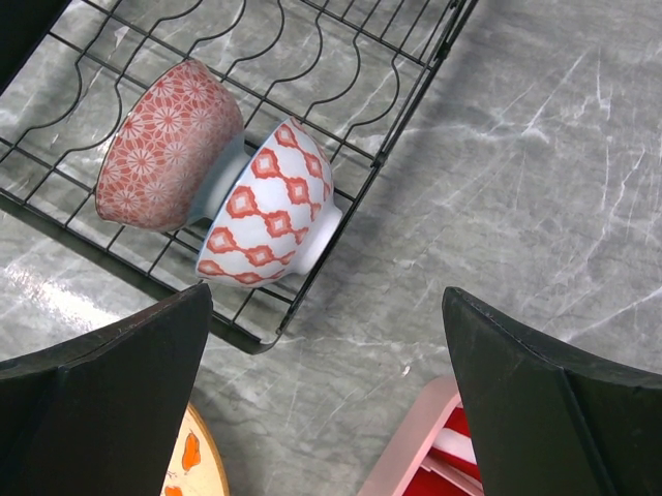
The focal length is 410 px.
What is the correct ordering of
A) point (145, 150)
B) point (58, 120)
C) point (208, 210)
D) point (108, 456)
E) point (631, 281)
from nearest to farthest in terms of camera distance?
point (108, 456) < point (145, 150) < point (208, 210) < point (58, 120) < point (631, 281)

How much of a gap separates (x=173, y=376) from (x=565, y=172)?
13.52 inches

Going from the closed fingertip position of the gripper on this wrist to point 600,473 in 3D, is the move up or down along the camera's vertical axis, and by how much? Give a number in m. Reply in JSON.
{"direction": "down", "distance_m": 0.017}

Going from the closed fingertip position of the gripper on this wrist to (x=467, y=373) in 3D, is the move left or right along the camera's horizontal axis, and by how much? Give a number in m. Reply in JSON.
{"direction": "right", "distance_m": 0.043}

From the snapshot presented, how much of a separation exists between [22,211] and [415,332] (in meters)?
0.325

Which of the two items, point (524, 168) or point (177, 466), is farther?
point (524, 168)

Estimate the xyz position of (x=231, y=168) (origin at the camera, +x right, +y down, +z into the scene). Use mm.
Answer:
(-66, -47, 248)

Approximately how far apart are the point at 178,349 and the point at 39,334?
0.262 m

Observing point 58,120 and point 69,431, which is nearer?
point 69,431

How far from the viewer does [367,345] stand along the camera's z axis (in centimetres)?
31.7

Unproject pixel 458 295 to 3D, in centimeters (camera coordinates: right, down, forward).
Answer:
(3.9, 1.6, 13.3)

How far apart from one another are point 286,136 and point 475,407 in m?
0.164

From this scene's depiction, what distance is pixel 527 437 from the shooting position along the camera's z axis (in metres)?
0.082

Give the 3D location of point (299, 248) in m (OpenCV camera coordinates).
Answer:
(-0.022, 0.002, 0.230)

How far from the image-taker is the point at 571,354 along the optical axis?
0.084m

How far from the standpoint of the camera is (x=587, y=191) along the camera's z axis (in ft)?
1.117

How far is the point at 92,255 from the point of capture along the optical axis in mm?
315

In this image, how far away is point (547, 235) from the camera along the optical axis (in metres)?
0.334

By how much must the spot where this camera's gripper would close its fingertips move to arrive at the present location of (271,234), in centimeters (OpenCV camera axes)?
(-3.0, -2.5, 6.4)

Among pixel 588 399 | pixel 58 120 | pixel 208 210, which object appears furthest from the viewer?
pixel 58 120

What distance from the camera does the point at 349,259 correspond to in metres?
0.325

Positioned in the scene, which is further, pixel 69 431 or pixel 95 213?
pixel 95 213

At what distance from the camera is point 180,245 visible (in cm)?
32.0

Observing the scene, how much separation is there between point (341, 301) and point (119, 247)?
180mm

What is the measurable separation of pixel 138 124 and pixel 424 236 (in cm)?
21.9

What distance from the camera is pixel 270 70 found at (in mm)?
342

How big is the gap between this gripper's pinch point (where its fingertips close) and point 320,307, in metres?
0.173
